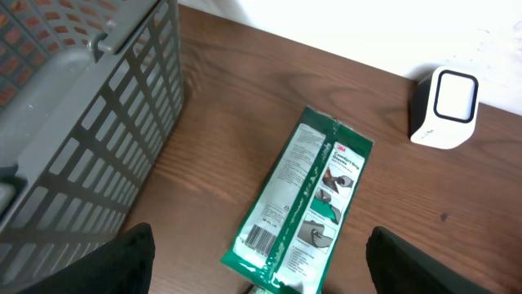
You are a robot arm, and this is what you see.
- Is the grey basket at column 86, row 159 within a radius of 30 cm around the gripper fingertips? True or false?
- true
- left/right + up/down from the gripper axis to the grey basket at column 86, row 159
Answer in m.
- left 0.135 m, down 0.025 m
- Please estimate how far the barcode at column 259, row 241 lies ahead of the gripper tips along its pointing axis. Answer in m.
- roughly 0.199 m
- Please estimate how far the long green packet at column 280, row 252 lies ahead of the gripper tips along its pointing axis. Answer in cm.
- roughly 19.0 cm
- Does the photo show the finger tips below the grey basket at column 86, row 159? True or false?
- true
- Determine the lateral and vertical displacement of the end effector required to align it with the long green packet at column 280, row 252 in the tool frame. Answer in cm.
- right 2.4 cm, down 21.6 cm
